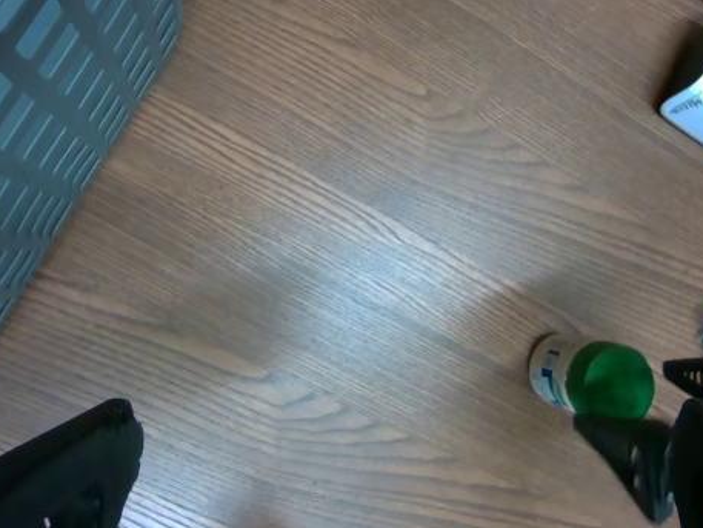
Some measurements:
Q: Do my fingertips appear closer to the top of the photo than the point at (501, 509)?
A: Yes.
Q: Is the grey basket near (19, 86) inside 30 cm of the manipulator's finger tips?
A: Yes.
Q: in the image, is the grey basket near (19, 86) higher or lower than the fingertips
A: Higher.
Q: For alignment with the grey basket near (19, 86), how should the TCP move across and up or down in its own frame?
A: Left: 14.5 cm, then up: 4.5 cm.
